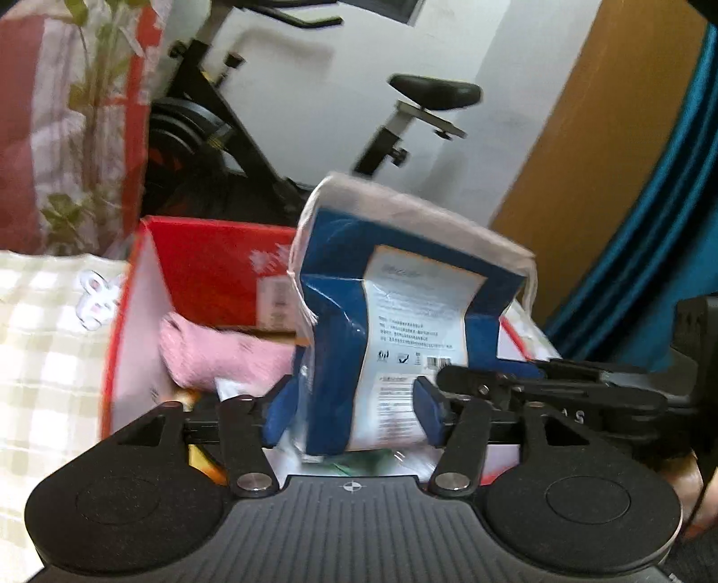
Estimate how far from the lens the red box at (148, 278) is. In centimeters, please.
20.6 centimetres.
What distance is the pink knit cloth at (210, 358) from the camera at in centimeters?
21.1 centimetres.
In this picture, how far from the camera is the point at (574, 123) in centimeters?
47.4 centimetres.
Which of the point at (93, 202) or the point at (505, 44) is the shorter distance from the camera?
The point at (93, 202).
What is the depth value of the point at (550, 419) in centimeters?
8.1 centimetres.
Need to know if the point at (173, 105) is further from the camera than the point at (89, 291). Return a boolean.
True
